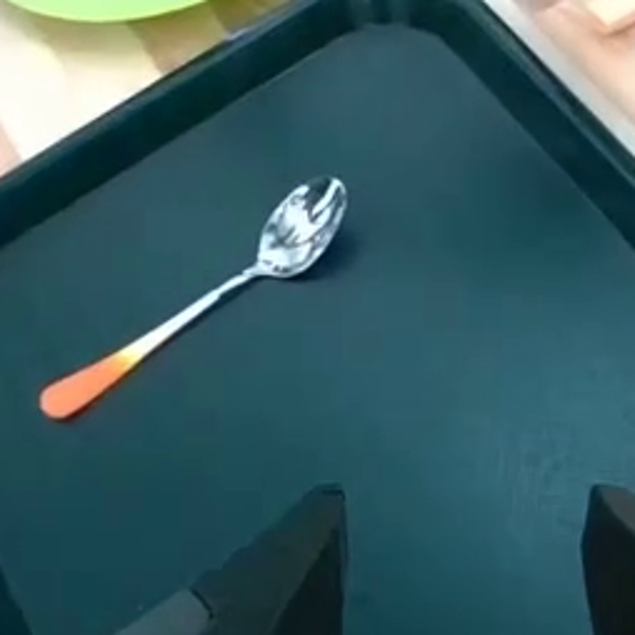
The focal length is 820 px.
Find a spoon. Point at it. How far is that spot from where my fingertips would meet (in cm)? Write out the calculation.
Where the fingertips would meet: pixel (472, 526), depth: about 10.9 cm
Spoon: pixel (301, 226), depth: about 39.2 cm
Forward = object depth - fingertip depth = 39.2 - 10.9 = 28.3 cm
Right of the fingertips: about -5.5 cm
Down from the fingertips: about -9.6 cm
Straight-line distance = sqrt(forward^2 + right^2 + down^2) = sqrt(28.3^2 + (-5.5)^2 + (-9.6)^2) = 30.4 cm
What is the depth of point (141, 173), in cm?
42.3
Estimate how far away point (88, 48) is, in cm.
46.0
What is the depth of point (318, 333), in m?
0.379
